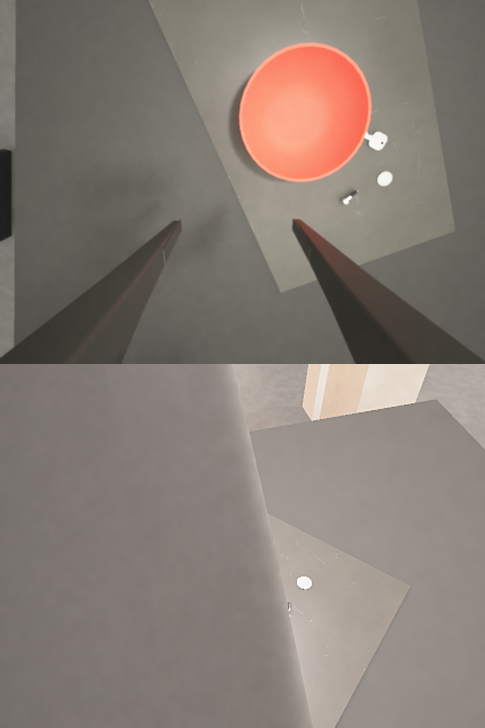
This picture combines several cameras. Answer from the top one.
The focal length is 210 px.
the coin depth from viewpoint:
12.2 inches
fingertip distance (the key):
10.4 inches
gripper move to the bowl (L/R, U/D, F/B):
right 3.7 inches; up 3.1 inches; forward 6.7 inches
